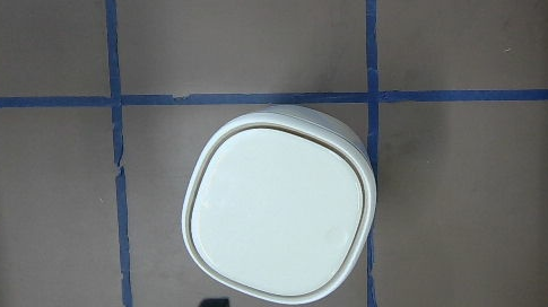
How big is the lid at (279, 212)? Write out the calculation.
True size ≈ 12.8 cm
Endpoints: (192, 179), (362, 245)
Size in pixels = sqrt((362 - 192)^2 + (245 - 179)^2) = 182 px
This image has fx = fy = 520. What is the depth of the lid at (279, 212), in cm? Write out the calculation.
Distance = focal length * true size / size in pixels = 520 * 12.8 / 182 = 36.6 cm
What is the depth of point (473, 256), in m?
0.509
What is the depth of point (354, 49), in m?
0.487
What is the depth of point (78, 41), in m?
0.489
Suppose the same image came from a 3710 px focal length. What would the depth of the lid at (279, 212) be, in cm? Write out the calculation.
Distance = focal length * true size / size in pixels = 3710 * 12.8 / 182 = 260.9 cm
